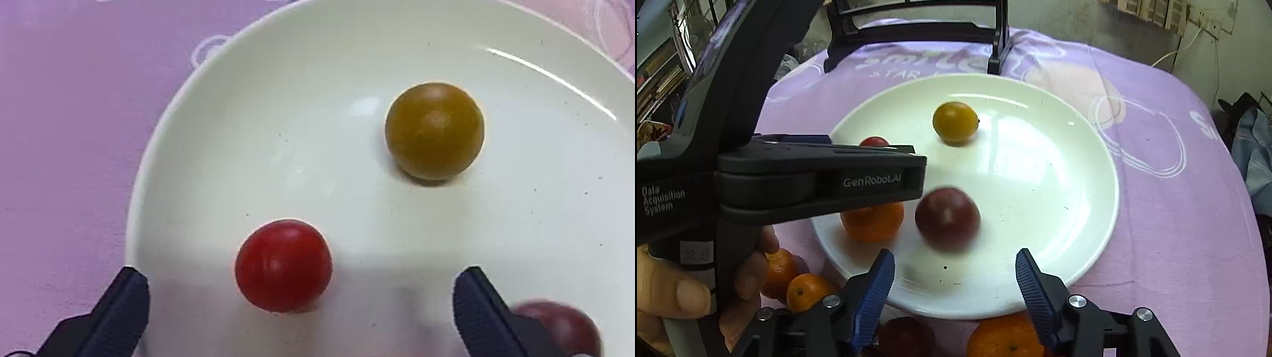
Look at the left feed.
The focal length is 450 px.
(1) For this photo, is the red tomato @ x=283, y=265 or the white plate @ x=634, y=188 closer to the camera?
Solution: red tomato
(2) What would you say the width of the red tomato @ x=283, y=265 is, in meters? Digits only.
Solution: 0.029
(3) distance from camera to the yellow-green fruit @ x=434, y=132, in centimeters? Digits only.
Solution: 16.1
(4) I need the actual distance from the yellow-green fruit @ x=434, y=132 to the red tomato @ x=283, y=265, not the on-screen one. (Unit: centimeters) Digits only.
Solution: 7.5
